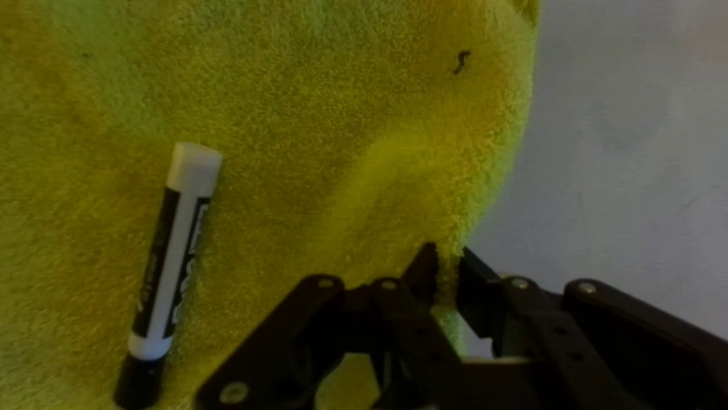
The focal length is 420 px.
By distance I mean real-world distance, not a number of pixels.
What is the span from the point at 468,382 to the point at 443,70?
132 mm

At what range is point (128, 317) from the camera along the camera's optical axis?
0.189 m

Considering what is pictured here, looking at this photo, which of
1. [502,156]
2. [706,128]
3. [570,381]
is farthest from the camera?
[706,128]

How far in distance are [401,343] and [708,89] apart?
212mm

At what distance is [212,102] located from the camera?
17.6 centimetres

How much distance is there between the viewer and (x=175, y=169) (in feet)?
0.555

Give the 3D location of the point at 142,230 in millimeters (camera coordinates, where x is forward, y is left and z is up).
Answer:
(184, 98, -10)

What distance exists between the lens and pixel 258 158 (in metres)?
0.182

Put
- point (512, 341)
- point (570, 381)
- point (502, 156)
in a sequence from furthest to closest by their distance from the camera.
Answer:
point (502, 156) → point (512, 341) → point (570, 381)

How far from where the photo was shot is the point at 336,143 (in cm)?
18.5

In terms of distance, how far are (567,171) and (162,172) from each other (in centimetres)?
18.9

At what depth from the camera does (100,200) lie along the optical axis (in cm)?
18.0

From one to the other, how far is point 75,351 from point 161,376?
39mm

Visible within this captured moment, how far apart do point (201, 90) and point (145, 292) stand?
0.088m

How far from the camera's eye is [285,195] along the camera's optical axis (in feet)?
0.612

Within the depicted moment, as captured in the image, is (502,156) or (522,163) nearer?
(502,156)

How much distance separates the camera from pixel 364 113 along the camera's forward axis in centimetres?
18.4

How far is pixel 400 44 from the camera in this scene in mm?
179

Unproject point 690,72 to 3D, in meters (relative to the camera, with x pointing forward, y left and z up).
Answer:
(0.201, -0.157, 0.065)

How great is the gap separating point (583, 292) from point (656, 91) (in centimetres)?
13.8

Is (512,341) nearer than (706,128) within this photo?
Yes

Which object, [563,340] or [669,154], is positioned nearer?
[563,340]

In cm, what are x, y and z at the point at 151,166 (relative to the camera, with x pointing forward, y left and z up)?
(18.0, 9.2, 1.8)
